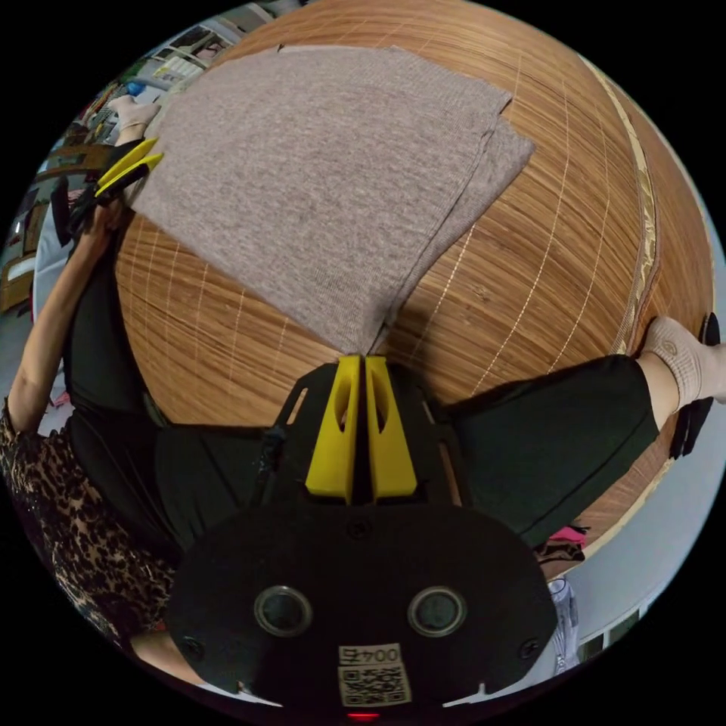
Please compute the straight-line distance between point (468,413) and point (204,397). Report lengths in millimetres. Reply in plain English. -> Taking depth into account, point (468,413) and point (204,397) are 381 mm apart.
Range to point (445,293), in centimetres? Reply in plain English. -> Point (445,293) appears at a camera distance of 18.4 cm.
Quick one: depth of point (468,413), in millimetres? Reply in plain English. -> Point (468,413) appears at a camera distance of 206 mm.
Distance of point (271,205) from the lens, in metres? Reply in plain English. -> Along the camera's viewing axis, point (271,205) is 0.162 m out.
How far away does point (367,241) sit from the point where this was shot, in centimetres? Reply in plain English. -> The camera sees point (367,241) at a depth of 16.9 cm.
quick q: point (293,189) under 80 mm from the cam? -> no
